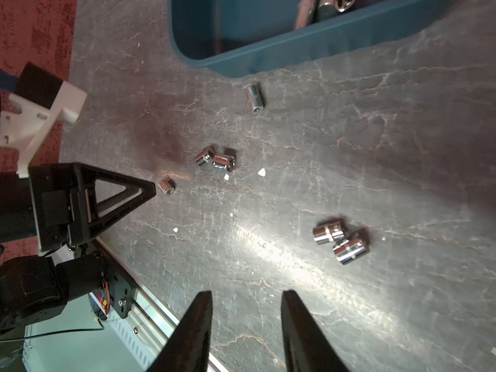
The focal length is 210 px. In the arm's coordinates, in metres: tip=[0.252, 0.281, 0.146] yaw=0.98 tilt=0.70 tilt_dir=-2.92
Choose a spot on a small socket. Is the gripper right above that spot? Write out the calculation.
Small socket: at (223, 162)
Spot straight below the gripper: (315, 237)
Error right in the picture ≈ -0.098 m
Error up in the picture ≈ 0.073 m
Picture right, in the arm's axes = (cos(yaw), sin(yaw)) = (cos(0.98), sin(0.98)) = (0.557, 0.830)
Picture up, in the arm's axes = (-sin(yaw), cos(yaw)) = (-0.830, 0.557)
Move = error right * picture right + error up * picture up = -0.098 * (0.557, 0.830) + 0.073 * (-0.830, 0.557) = (-0.115, -0.041) m
Goal = tip + move = (0.252, 0.281) + (-0.115, -0.041) = (0.137, 0.240) m
Length of the move = sqrt((-0.115)^2 + (-0.041)^2) = 0.122 m
Lined up (within 0.02 m)? 0.122 >= 0.02, so no
